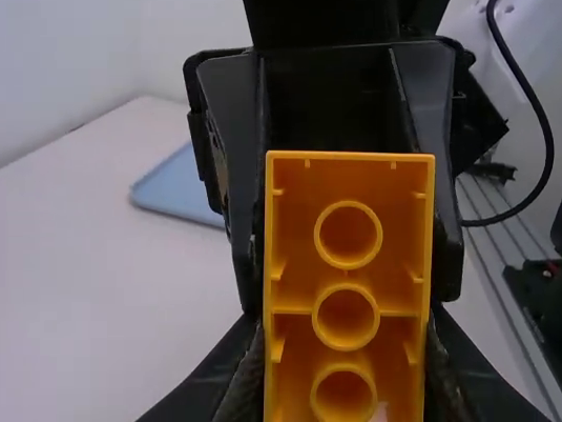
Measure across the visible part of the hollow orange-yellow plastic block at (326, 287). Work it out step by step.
Actual size ≈ 3.0 cm
Edge pixels: (263, 286), (428, 289)
Size in the image = √((428 - 263)² + (289 - 286)²) = 165 px
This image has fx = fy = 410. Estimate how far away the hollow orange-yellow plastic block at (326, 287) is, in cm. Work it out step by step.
Distance = focal length × actual size / size in the image = 410 × 3.0 / 165 = 7.5 cm
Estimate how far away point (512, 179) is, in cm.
91.0
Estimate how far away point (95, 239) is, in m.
0.465
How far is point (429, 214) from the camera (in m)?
0.075
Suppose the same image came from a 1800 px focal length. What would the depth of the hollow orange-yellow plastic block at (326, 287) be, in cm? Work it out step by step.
Distance = focal length × actual size / size in the image = 1800 × 3.0 / 165 = 32.7 cm
